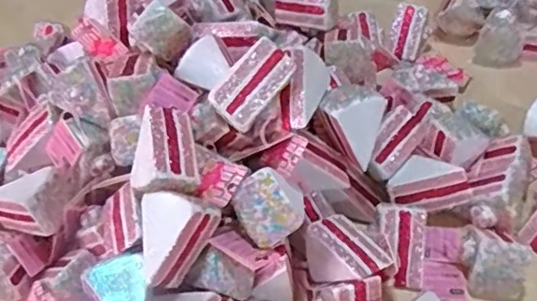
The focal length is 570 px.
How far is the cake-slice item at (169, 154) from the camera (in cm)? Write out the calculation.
Opposite edges: (152, 105), (152, 191)
Actual span ≈ 8.9 cm
Span in the image = 191 − 105 = 86 px
Depth = focal length × actual span / span in the image = 570 × 8.9 / 86 = 59.0 cm
